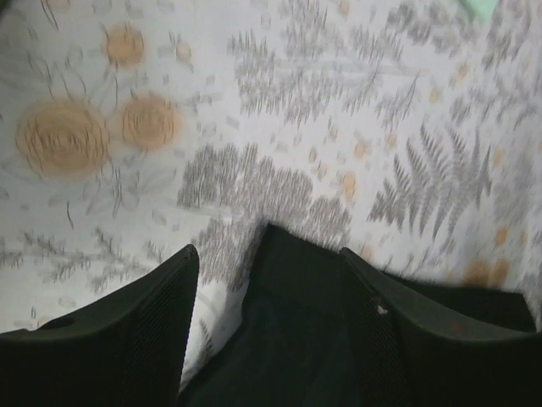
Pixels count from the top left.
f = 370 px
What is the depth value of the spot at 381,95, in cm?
The estimated depth of the spot at 381,95 from the camera is 26.6 centimetres.

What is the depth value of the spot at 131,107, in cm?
The estimated depth of the spot at 131,107 from the camera is 18.8 centimetres.

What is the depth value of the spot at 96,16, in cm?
The estimated depth of the spot at 96,16 from the camera is 17.5 centimetres.

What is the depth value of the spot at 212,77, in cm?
The estimated depth of the spot at 212,77 from the camera is 20.6 centimetres.

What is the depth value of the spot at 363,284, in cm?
The estimated depth of the spot at 363,284 from the camera is 10.8 centimetres.

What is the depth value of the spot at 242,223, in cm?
The estimated depth of the spot at 242,223 from the camera is 22.6 centimetres.

